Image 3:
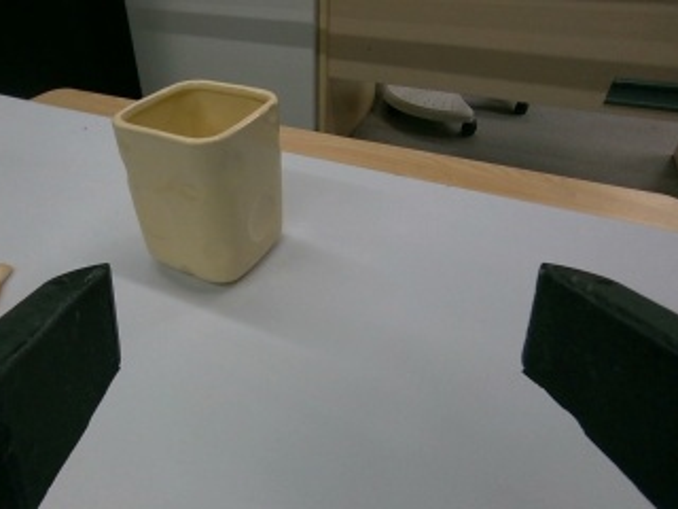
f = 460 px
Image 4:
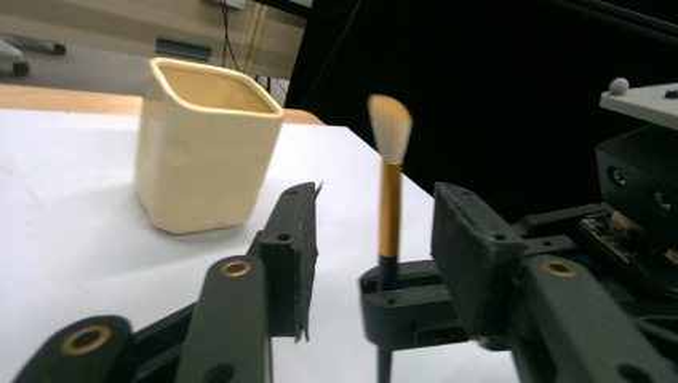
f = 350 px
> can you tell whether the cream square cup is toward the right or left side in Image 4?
left
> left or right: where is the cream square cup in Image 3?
left
